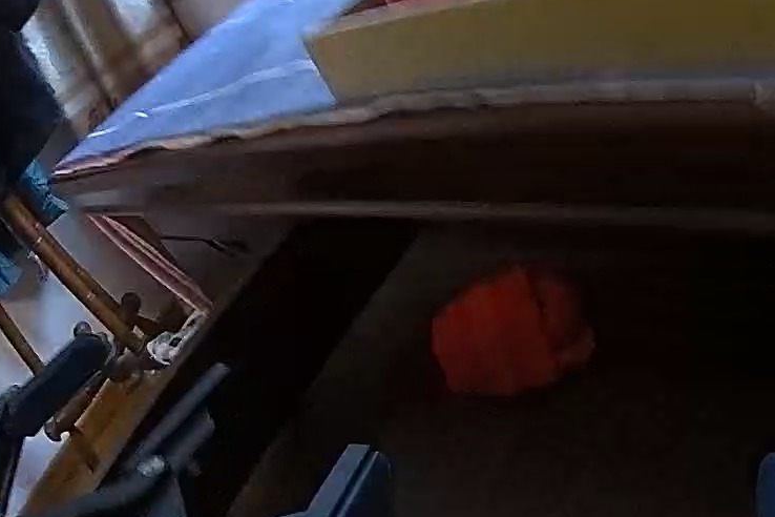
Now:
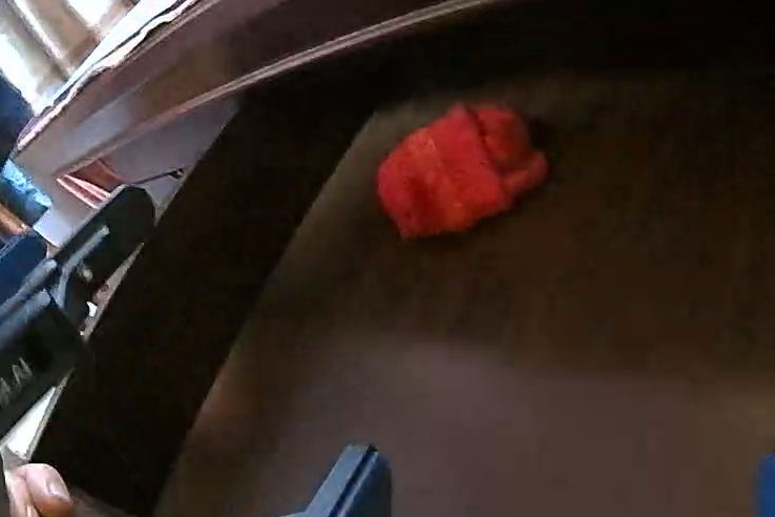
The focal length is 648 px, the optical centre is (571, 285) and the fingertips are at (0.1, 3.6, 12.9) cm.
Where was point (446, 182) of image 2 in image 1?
[500, 347]
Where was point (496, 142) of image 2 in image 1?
[551, 315]
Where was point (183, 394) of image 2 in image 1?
[216, 490]
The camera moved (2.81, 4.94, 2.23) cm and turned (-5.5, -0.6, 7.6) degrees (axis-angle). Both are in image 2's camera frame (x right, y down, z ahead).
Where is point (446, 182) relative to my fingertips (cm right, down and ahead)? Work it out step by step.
Match in image 1: (500, 347)
Lens distortion: small
With the camera's turn undone = (500, 347) rotated by (5.5, 0.6, -7.6) degrees = (512, 293)
Parallax in y = 293 - 182 = 111 px
Pixels from centre = 293 - 285 = 8 px
Depth = (focal length * move down - pixels from centre * move ahead) / parallax = (648 * 4.94 - 8 * 2.23) / 111 = (3201.12 - 17.84) / 111 = 3183.28 / 111 = 28.7 cm
Right of the camera = (x - centre x) * depth / focal length = (446 - 571) * 28.7 / 648 = -5.5 cm
Down from the camera = (y - centre y) * depth / focal length = (182 - 285) * 28.7 / 648 = -4.6 cm
From the fingertips = (right, down, depth) - fingertips = (-5.5, -4.6, 28.7) - (0.1, 3.6, 12.9) = (-5.6, -8.2, 15.8) cm
Between the fingers? no
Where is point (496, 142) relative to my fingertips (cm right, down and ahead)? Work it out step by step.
Match in image 1: (551, 315)
Lens distortion: small
With the camera's turn undone = (551, 315) rotated by (5.5, 0.6, -7.6) degrees = (558, 255)
Parallax in y = 255 - 142 = 113 px
Pixels from centre = 255 - 285 = -30 px
Depth = (focal length * move down - pixels from centre * move ahead) / parallax = (648 * 4.94 - (-30) * 2.23) / 113 = (3201.12 - (-66.9)) / 113 = 3268.02 / 113 = 28.9 cm
Right of the camera = (x - centre x) * depth / focal length = (496 - 571) * 28.9 / 648 = -3.3 cm
Down from the camera = (y - centre y) * depth / focal length = (142 - 285) * 28.9 / 648 = -6.4 cm
From the fingertips = (right, down, depth) - fingertips = (-3.3, -6.4, 28.9) - (0.1, 3.6, 12.9) = (-3.4, -10.0, 16.0) cm
Between the fingers? no
